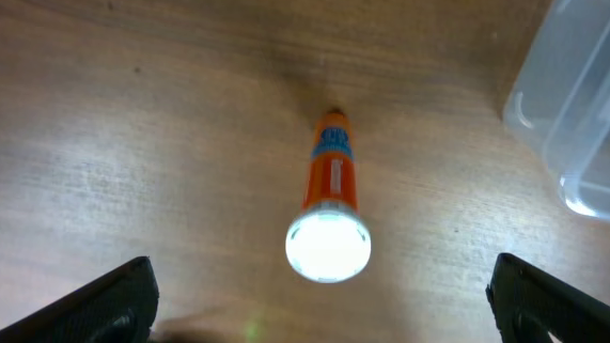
Input: Which horizontal direction does the container @ (593,61) take toward the white cap @ (329,237) in this image, right or left?
a: left
b: right
Output: a
Input: To land on the white cap @ (329,237), should the container @ (593,61) move up or down on screen?
a: down
b: up
Output: a
